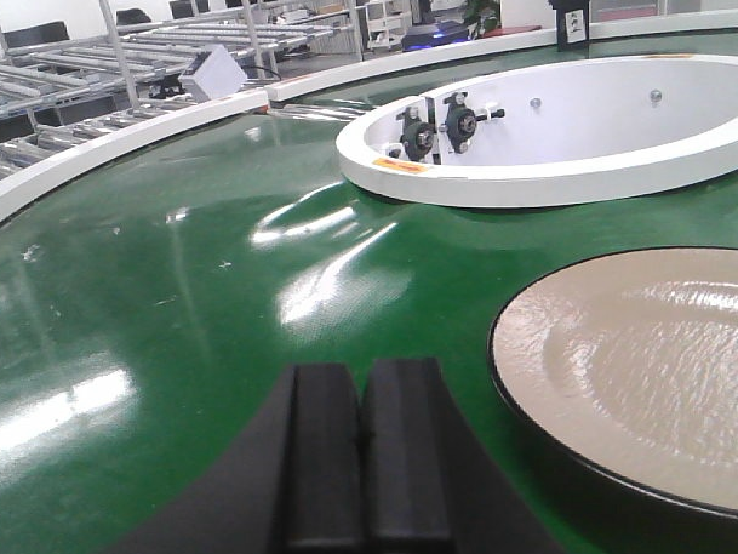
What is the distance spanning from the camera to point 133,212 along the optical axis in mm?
796

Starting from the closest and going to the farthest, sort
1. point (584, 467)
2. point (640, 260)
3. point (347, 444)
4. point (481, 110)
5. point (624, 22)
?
point (347, 444) → point (584, 467) → point (640, 260) → point (481, 110) → point (624, 22)

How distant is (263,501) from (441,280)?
418 mm

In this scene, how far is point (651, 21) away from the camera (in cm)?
144.0

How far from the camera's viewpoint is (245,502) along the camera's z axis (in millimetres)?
78

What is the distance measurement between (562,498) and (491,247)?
0.278 m

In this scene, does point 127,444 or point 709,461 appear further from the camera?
point 127,444

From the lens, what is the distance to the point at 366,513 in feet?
0.267

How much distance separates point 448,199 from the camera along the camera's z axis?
2.039ft

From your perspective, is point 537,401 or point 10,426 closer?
point 537,401

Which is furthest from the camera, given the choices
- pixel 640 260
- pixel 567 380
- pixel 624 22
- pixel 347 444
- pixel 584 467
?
pixel 624 22

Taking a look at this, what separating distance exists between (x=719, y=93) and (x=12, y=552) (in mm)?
999

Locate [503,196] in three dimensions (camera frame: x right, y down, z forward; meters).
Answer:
(0.133, -0.079, 0.592)

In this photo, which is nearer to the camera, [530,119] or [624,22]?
[530,119]

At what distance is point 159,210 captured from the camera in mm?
790

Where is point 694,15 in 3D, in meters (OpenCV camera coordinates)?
(0.754, -0.607, 1.382)

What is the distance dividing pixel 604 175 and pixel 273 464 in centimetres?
54.4

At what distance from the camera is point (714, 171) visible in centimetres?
57.3

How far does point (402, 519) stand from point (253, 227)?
2.027 ft

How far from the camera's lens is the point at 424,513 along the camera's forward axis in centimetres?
7.8

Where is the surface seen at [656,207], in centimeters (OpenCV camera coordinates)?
(25.9, -6.3, 54.6)

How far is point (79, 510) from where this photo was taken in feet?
1.047

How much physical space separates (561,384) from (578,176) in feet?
0.973
